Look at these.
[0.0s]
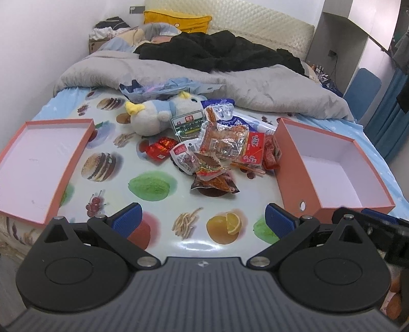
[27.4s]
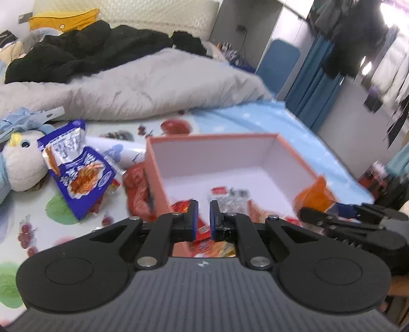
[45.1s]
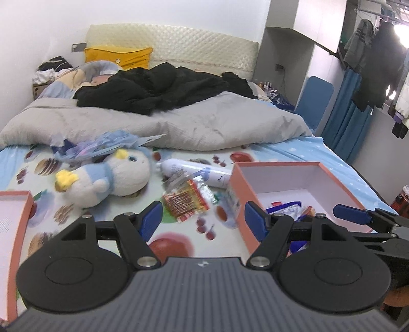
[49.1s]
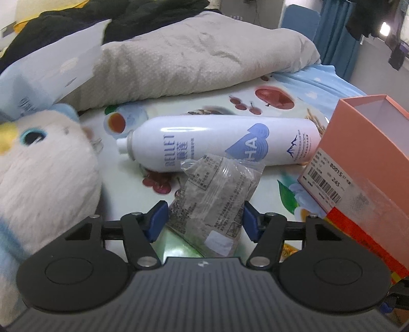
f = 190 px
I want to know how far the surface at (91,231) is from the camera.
Depth: 3.2 in.
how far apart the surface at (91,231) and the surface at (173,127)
It comes to 4.7 in.
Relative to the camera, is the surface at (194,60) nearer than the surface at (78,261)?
no
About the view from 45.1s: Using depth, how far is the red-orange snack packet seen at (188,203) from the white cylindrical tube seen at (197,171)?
Straight line: 4.0 in.
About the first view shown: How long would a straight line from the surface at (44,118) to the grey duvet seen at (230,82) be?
Estimated: 28.8 in.
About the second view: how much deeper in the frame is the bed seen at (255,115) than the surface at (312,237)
28.0 in behind.
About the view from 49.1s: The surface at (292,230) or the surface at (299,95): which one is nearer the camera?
Going with the surface at (292,230).
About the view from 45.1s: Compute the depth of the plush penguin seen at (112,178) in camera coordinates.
The plush penguin seen at (112,178) sits about 16.0 in away.
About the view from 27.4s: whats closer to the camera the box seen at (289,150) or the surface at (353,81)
It's the box seen at (289,150).
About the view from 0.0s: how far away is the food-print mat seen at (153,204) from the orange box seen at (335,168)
Around 24.3 in.
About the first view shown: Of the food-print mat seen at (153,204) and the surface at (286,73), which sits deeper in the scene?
The surface at (286,73) is farther.
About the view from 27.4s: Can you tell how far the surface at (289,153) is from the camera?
About 17.6 in.
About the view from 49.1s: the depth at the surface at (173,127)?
It's roughly 6.9 in from the lens.
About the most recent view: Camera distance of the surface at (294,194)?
It's about 8.0 in away.
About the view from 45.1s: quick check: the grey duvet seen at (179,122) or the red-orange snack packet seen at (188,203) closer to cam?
Closer: the red-orange snack packet
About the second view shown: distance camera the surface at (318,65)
71.4 in or so.
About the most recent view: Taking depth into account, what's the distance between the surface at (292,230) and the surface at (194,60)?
12.1 in
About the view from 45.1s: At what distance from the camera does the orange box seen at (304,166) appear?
Roughly 21.9 in.
